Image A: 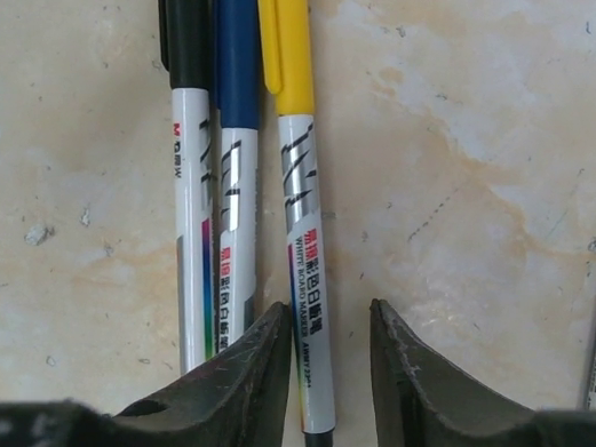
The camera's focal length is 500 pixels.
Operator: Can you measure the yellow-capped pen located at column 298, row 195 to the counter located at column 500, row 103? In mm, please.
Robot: My estimate is 66 mm.
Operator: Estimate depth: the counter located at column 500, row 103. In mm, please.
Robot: I'd say 143 mm.
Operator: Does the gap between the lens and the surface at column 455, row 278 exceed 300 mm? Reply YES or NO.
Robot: NO
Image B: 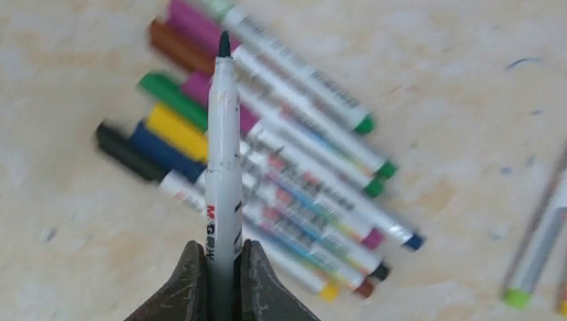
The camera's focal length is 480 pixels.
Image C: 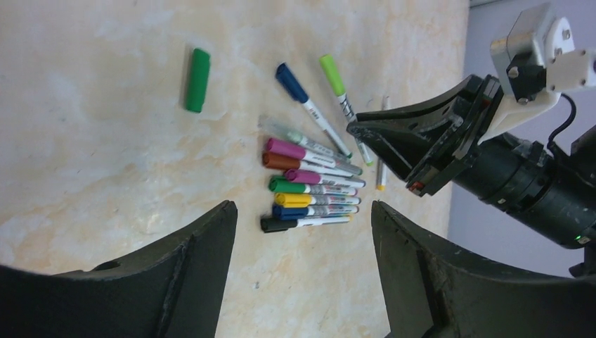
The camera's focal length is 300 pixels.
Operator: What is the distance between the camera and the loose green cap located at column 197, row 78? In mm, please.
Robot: Estimated at 205 mm.
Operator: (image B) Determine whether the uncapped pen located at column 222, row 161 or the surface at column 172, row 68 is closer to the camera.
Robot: The uncapped pen located at column 222, row 161 is nearer the lens.
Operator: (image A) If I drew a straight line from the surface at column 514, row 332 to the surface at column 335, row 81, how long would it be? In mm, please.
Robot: Just about 94 mm.
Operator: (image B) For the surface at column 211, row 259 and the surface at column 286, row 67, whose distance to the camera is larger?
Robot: The surface at column 286, row 67 is farther.
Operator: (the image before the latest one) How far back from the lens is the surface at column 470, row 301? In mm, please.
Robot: It's 241 mm away.
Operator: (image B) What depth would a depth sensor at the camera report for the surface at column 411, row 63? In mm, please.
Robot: Its depth is about 257 mm.
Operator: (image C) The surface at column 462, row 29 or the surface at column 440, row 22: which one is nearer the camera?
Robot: The surface at column 440, row 22 is closer to the camera.
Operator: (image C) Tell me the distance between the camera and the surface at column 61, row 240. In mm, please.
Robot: About 163 mm.
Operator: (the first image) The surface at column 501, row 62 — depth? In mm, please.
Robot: The camera is 142 mm from the surface at column 501, row 62.
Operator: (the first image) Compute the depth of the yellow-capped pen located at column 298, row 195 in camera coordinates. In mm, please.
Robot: I'd estimate 139 mm.
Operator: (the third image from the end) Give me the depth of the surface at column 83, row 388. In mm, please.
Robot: Somewhere near 157 mm.
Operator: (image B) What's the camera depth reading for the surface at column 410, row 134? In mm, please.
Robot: Around 251 mm.
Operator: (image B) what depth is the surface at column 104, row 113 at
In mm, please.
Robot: Around 236 mm.
